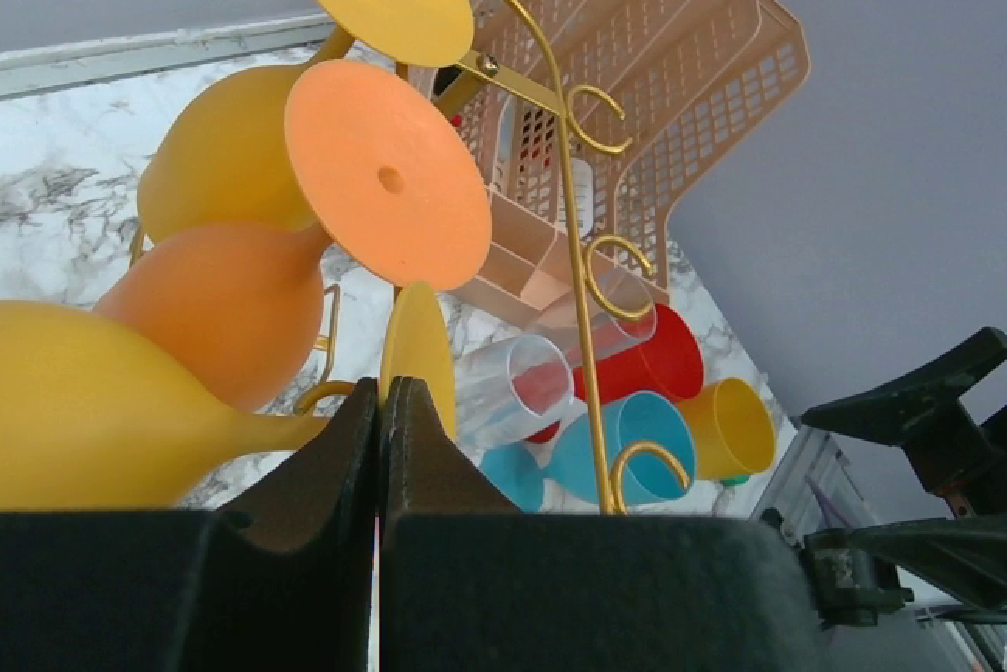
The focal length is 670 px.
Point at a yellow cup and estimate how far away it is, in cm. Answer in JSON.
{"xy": [725, 415], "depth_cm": 59.6}
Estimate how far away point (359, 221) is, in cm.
17.4
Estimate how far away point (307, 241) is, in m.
0.224
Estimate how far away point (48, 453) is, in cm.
15.2
